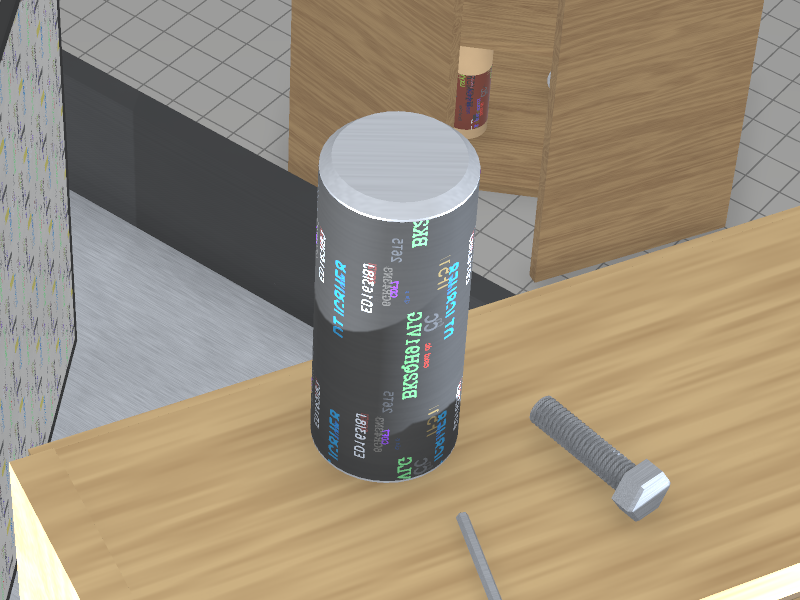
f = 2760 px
* **the surface at (x=64, y=382) depth from viewpoint (cm):** 177
* **farther from camera (the can at pixel (x=392, y=294) vs the surface at (x=5, y=236)):** surface at (x=5, y=236)
* **the bolt at pixel (x=603, y=459) z distance from camera (cm):** 97
* **the can at pixel (x=392, y=294) to the surface at (x=51, y=594) dist (cm):** 17
* **the surface at (x=339, y=71) distance from viewpoint (cm):** 315
* **farthest of the surface at (x=32, y=311) and the surface at (x=778, y=402):** surface at (x=32, y=311)
* **the surface at (x=762, y=322) distance from viewpoint (cm):** 105
